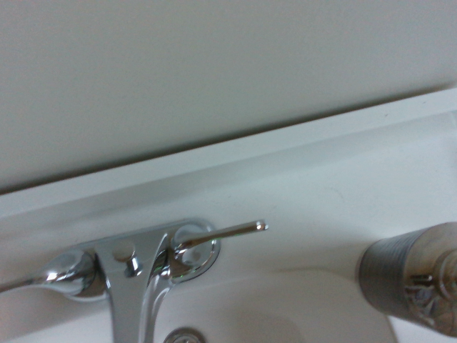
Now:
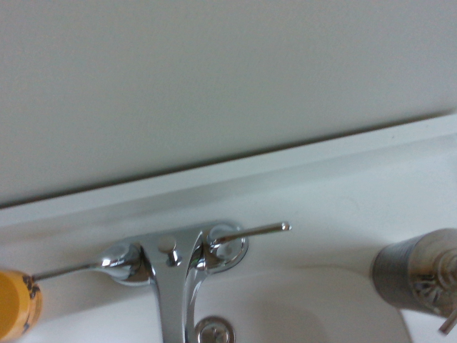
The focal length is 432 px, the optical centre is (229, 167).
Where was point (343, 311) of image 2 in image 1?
[328, 318]
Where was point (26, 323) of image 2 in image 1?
out of view
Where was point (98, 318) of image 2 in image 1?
[50, 337]
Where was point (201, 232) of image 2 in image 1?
[165, 234]
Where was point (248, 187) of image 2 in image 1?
[219, 182]
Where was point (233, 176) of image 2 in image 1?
[199, 170]
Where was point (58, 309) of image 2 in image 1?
[4, 328]
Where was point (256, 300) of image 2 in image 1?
[230, 310]
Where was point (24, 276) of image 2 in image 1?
out of view
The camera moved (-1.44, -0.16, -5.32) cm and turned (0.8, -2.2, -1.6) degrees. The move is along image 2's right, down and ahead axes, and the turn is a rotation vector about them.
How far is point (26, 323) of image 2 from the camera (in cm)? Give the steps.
In image 1: out of view, so can't triangulate
Estimated depth ≈ 41.9 cm
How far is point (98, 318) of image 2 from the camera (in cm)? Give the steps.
In image 1: (50, 337)
Lens distortion: small
Without the rotation = (50, 337) rotated by (-0.8, 2.2, 1.6) degrees = (64, 337)
Parallax in x = 64 - 98 = -34 px
Pixels from centre = 64 - 229 = -165 px
Depth = (focal length · move right - pixels from centre · move ahead) / parallax = (432 · (-1.44) - (-165) · (-5.32)) / (-34) = (-622.08 - 877.8) / (-34) = -1499.88 / (-34) = 44.1 cm
